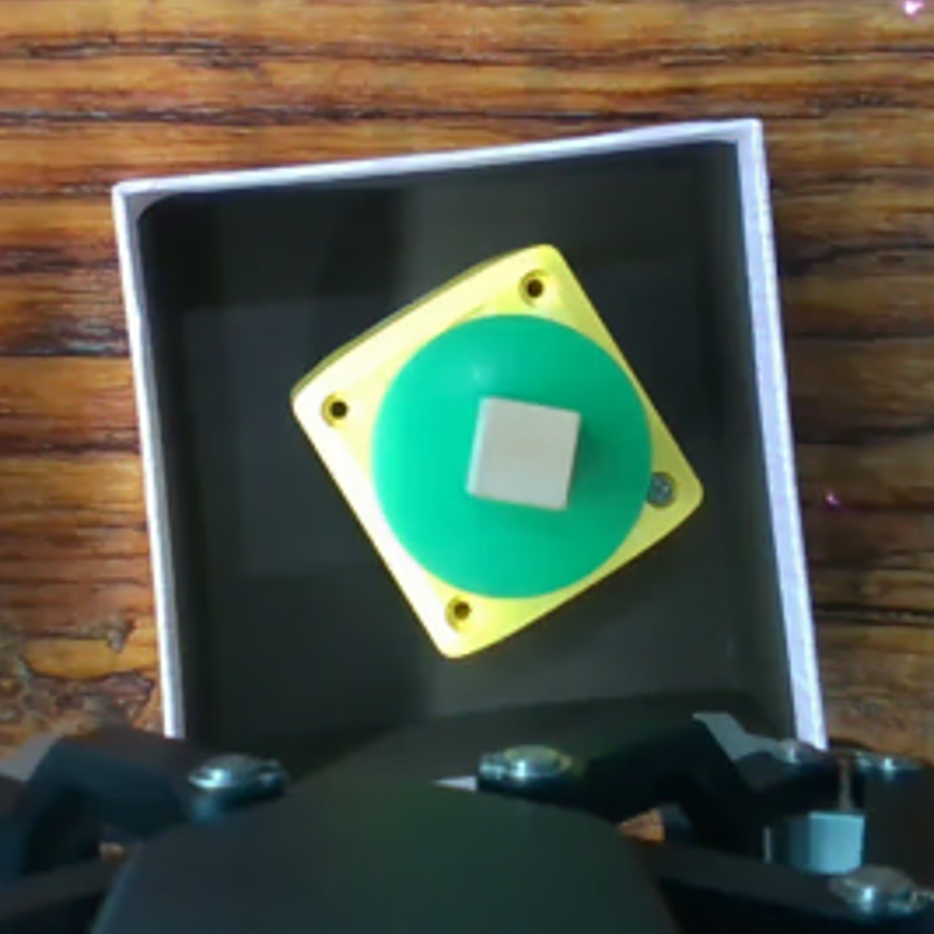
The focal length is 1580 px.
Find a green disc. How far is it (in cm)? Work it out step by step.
Pixel: (505, 550)
Edges: (510, 316), (510, 596)
Apparent span = 596 - 316 = 280 px
True span ≈ 5.7 cm
Distance = focal length × true span / apparent span = 1580 × 5.7 / 280 = 32.2 cm
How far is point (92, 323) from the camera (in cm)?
41.6
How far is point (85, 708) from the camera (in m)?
0.416
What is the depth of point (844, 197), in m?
0.418
